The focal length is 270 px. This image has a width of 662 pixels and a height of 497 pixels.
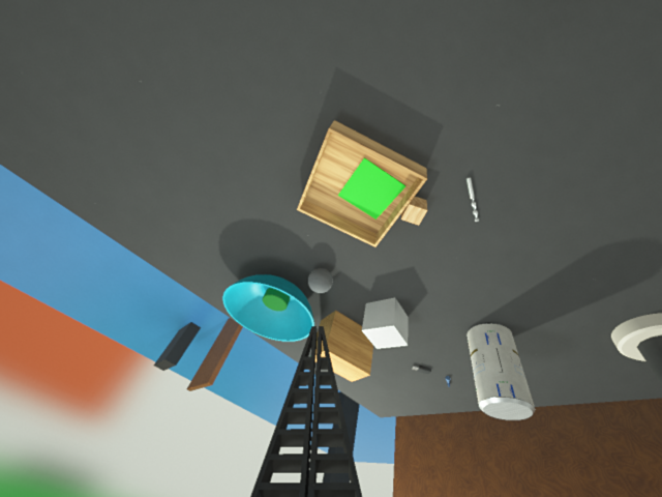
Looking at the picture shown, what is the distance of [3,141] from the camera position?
0.415m

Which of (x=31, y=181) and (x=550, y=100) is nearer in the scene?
(x=550, y=100)

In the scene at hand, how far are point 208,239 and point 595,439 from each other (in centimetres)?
85.9

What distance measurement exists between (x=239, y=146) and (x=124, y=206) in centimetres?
26.6

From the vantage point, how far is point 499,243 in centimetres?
34.2

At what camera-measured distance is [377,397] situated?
28.65 inches

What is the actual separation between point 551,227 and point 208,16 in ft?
1.380

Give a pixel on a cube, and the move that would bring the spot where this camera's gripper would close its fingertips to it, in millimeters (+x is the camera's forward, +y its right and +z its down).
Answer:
(386, 323), offset (273, 93, 72)

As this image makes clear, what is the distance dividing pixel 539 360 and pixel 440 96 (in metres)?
0.484

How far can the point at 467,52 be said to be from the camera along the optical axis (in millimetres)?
229

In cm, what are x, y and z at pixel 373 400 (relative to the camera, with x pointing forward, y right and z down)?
(74.6, 11.8, 41.8)

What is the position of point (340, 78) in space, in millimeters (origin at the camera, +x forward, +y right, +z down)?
(262, 9, -165)

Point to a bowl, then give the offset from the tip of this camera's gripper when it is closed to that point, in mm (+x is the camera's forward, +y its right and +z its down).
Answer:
(265, 318), offset (388, -123, 94)

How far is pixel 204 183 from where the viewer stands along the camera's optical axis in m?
0.383

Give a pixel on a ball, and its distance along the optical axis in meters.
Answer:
(320, 280), 0.414 meters

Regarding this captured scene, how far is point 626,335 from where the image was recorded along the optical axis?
37.2 centimetres

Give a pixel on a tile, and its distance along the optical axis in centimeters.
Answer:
[370, 188], 32.5 centimeters

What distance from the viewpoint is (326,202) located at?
355 mm

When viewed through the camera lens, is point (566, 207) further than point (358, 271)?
No

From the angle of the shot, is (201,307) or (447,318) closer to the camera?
(447,318)

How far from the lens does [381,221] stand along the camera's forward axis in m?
0.355

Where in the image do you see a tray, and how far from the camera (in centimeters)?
(340, 171), 32.2 centimeters

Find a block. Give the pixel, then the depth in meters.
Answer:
(415, 210), 0.312 meters
